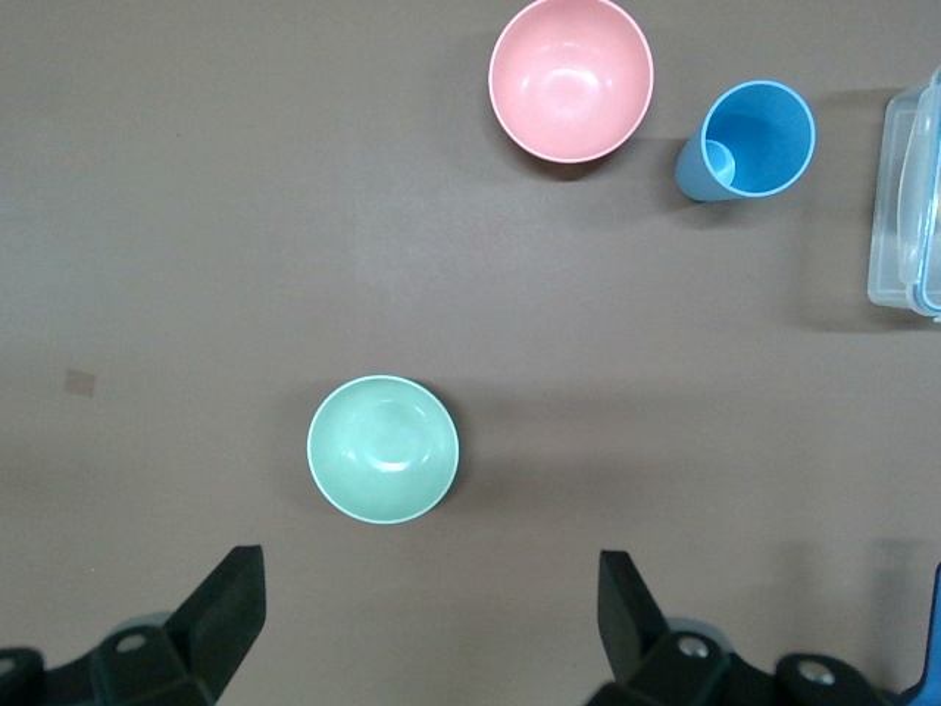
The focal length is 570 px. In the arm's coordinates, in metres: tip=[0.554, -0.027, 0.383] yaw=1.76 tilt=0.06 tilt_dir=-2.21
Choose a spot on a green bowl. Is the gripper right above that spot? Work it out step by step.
Green bowl: at (384, 437)
Spot straight below the gripper: (474, 387)
Error right in the image ≈ -0.089 m
Error up in the image ≈ -0.048 m
Image right, in the arm's axes = (cos(yaw), sin(yaw)) = (cos(1.76), sin(1.76)) = (-0.188, 0.982)
Image up, in the arm's axes = (-sin(yaw), cos(yaw)) = (-0.982, -0.188)
Move = error right × image right + error up × image up = -0.089 × (-0.188, 0.982) + (-0.048) × (-0.982, -0.188) = (0.064, -0.078) m
Goal = tip + move = (0.554, -0.027) + (0.064, -0.078) = (0.618, -0.105) m
Distance to move = √(0.064² + (-0.078)²) = 0.101 m
Lined up (within 0.02 m)? 0.101 ≥ 0.02, so no
